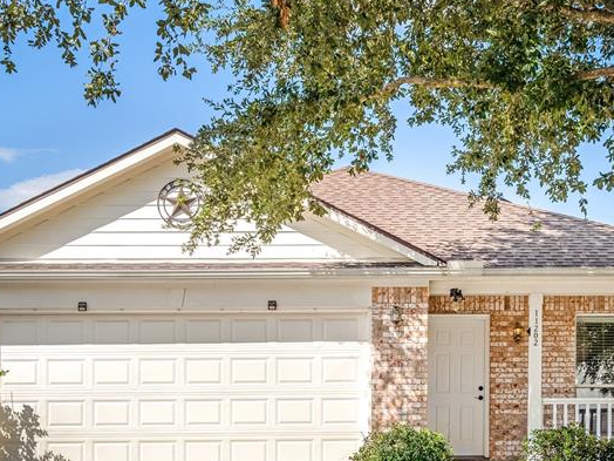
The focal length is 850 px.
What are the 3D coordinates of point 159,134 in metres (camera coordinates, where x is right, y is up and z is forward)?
(-2.07, 1.36, 12.21)

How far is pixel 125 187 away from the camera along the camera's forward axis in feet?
40.5

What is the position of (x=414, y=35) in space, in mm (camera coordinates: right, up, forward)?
(1141, 2063, 8992)

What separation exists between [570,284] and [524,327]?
1.44 m

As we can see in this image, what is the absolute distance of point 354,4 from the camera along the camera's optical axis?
28.5 ft

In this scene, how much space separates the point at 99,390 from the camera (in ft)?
39.3

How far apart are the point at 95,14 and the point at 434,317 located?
7.16 meters

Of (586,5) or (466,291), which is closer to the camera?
(586,5)

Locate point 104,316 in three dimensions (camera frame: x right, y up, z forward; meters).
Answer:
(-2.82, -1.20, 12.12)

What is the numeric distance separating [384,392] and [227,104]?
4.77 m

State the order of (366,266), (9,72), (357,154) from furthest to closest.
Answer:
(366,266) > (357,154) > (9,72)

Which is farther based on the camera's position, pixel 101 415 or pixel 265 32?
pixel 101 415

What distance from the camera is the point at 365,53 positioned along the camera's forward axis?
29.2ft

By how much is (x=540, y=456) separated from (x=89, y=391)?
20.2 ft

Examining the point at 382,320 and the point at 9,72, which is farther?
the point at 382,320

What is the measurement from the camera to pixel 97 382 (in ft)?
39.4

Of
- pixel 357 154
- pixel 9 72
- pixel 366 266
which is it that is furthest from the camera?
pixel 366 266

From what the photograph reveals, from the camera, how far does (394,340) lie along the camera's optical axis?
11.7m

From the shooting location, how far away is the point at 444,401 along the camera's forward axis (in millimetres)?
12875

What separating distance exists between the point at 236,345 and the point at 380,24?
204 inches

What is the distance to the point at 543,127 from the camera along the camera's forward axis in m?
9.17

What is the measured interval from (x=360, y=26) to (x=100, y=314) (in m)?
5.80

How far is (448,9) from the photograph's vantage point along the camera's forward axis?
29.3ft
